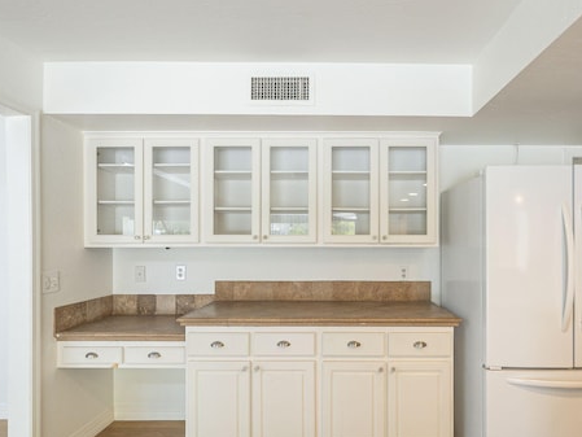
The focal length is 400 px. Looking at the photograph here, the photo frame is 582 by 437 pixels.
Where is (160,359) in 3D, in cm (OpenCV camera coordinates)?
(-82, 90, 258)

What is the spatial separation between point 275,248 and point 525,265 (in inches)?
69.2

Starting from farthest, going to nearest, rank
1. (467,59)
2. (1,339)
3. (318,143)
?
(1,339), (318,143), (467,59)

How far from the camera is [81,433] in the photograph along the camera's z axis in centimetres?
280

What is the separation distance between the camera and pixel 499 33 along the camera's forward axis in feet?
6.35

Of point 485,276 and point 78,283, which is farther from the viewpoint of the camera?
point 78,283

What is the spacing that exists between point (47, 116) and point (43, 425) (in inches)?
73.4

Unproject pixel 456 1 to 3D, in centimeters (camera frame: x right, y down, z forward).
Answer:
(73, -95, 173)

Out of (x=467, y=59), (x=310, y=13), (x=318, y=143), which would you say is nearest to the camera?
(x=310, y=13)

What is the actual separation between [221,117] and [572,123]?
2.24 meters

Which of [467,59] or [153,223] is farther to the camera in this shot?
[153,223]

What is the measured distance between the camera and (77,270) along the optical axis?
2852 millimetres

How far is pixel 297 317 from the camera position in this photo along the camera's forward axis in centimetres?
244

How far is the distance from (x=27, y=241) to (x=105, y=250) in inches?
29.3

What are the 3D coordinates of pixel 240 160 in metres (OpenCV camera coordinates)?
(-0.34, -0.40, 2.88)

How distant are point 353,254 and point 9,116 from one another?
2340 mm

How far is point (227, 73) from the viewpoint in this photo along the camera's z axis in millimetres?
2486

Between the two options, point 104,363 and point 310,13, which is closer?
point 310,13

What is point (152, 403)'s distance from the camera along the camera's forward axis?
318cm

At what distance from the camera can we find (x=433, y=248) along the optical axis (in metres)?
3.00

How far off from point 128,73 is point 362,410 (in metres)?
2.47

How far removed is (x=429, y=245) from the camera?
2661 mm

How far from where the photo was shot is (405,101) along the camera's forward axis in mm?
2369
